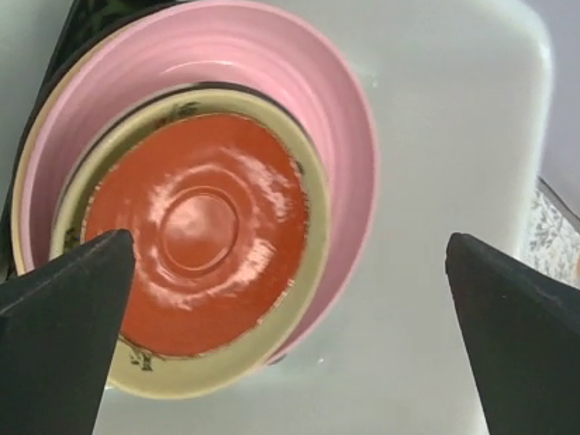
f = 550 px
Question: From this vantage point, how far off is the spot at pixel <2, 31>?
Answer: Maybe 25.4 cm.

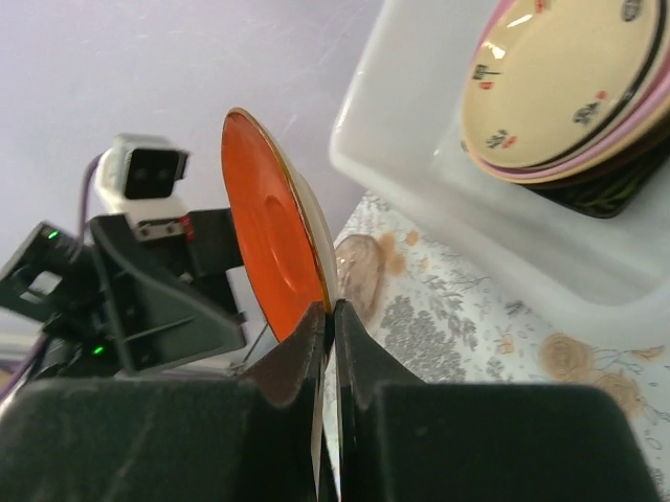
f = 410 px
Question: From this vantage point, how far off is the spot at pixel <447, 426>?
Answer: Maybe 3.2 cm.

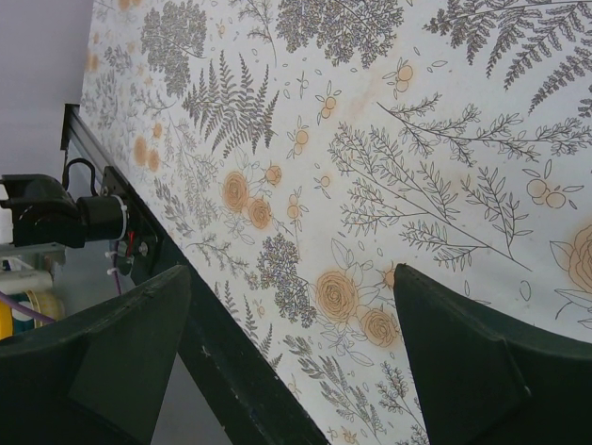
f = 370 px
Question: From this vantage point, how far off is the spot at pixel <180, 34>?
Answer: Maybe 41.5 cm.

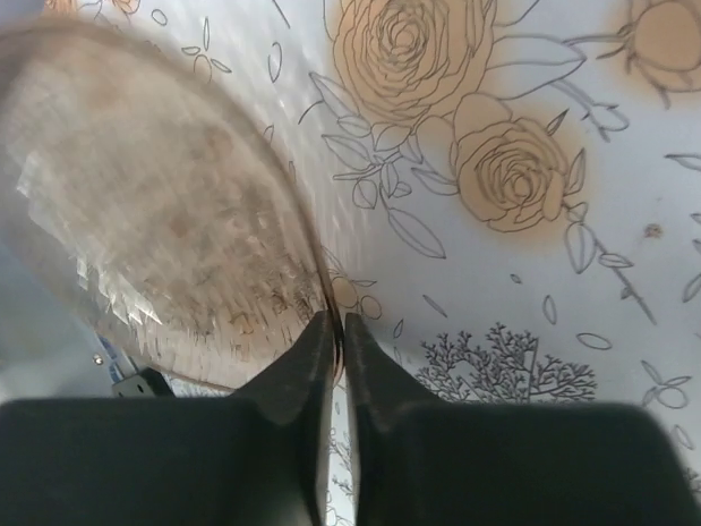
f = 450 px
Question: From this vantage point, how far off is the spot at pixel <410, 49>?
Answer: Maybe 10.7 cm.

